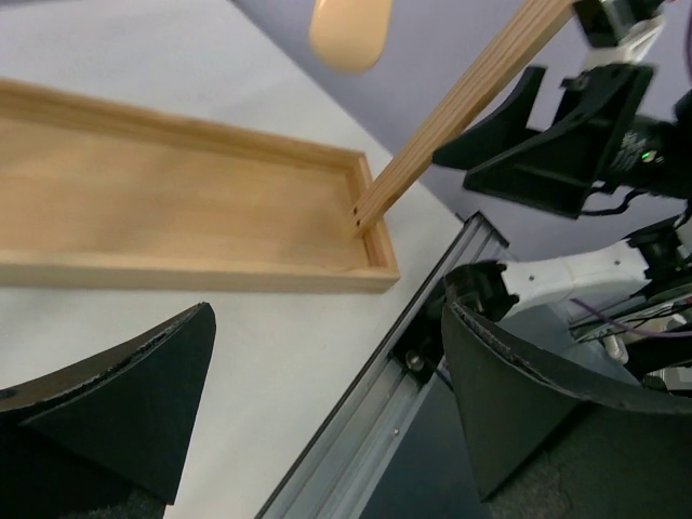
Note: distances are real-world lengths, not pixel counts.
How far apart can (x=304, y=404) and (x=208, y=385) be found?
4.53 inches

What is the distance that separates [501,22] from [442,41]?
9.9cm

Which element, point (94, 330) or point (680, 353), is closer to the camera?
point (94, 330)

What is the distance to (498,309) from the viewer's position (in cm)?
53.1

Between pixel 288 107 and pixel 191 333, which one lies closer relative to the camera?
pixel 191 333

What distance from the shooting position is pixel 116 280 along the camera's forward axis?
1.467 feet

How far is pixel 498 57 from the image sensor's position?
0.429 metres

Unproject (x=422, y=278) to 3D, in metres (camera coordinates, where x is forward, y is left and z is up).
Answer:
(0.705, -0.130, -0.023)

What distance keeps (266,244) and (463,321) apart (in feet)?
1.582

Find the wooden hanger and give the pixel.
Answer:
(349, 31)

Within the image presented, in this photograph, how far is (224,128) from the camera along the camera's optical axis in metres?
0.587

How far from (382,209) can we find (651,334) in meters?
0.612

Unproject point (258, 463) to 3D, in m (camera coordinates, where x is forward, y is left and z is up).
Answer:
(0.450, 0.090, -0.212)

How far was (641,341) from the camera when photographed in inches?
33.13

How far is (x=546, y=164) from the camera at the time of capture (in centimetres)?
28.5

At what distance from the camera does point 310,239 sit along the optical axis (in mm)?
625

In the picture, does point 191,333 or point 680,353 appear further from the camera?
point 680,353

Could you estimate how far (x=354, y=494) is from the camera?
48.2cm
